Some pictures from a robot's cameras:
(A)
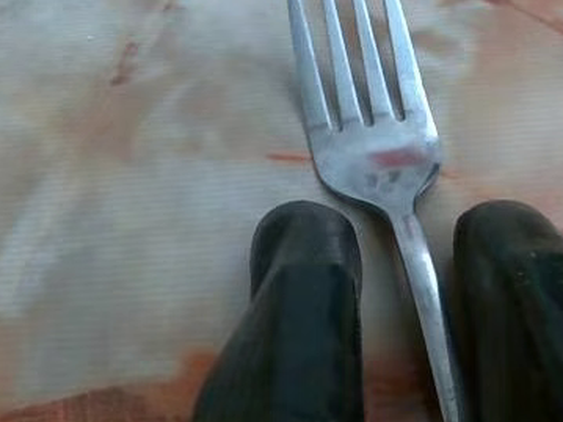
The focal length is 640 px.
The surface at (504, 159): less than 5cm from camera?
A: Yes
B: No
B
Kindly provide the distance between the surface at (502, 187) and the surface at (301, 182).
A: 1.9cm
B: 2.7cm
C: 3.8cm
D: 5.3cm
C
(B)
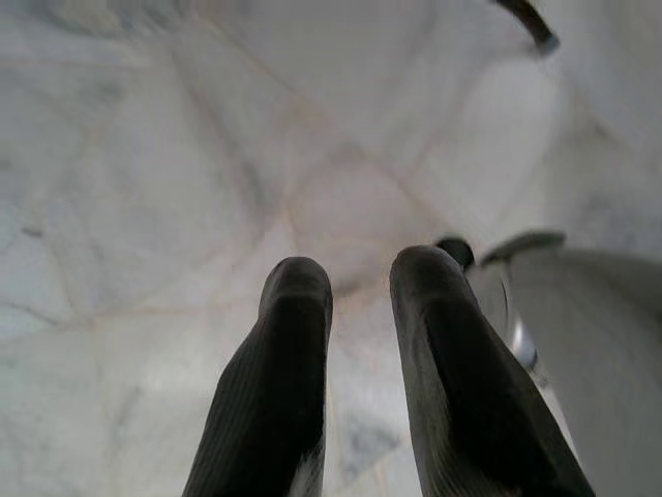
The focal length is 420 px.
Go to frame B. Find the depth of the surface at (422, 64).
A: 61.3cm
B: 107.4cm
A
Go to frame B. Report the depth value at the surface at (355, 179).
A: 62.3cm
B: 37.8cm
A
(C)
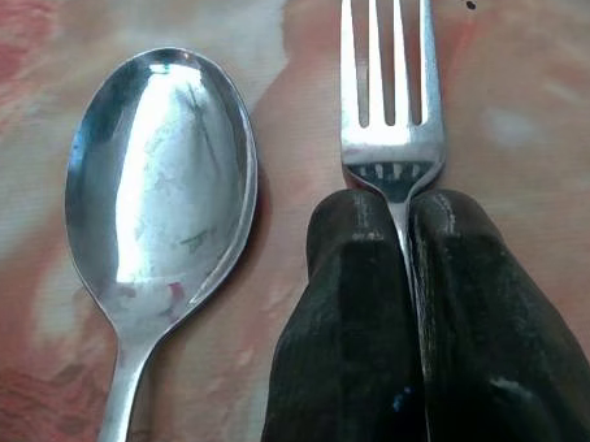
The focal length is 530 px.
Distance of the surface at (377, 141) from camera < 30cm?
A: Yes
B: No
A
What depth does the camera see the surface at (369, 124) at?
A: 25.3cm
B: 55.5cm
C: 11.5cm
C
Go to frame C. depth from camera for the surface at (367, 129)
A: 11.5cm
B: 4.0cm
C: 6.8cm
A
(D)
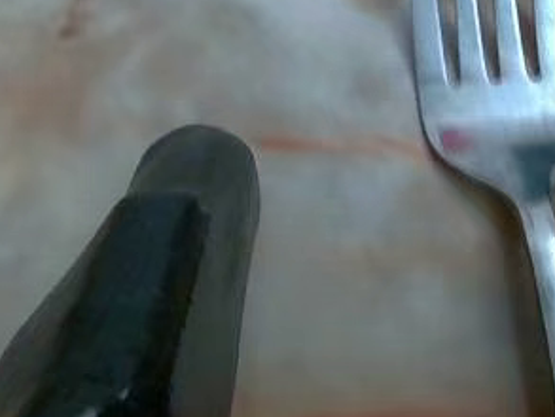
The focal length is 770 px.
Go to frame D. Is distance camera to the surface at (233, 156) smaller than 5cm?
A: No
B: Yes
A
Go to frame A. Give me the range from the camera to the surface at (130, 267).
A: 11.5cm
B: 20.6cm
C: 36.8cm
A
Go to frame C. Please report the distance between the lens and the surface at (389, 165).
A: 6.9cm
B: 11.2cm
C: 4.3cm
B
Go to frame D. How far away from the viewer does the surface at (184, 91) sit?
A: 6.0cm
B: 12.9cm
B
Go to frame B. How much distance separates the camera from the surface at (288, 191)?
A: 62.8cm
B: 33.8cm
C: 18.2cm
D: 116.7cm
A
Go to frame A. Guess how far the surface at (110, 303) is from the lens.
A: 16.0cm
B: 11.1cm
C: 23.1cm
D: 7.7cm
B
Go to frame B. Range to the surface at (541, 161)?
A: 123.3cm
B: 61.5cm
B
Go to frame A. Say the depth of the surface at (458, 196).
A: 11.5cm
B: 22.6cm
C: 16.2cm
A
